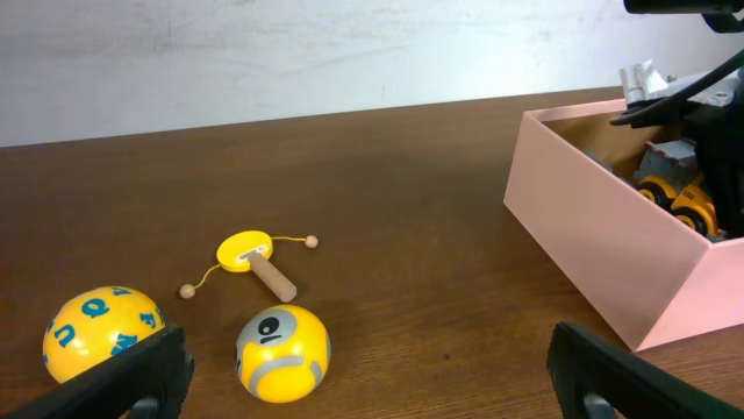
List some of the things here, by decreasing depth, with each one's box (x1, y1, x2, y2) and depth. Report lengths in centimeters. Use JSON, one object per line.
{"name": "yellow toy truck", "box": [634, 139, 722, 236], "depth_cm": 34.4}
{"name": "yellow rattle drum", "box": [179, 230, 319, 303], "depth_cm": 33.6}
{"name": "pink box", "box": [505, 100, 744, 351], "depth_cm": 24.0}
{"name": "yellow ball", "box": [43, 286, 164, 383], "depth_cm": 21.8}
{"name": "yellow ball", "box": [236, 305, 331, 403], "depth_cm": 21.1}

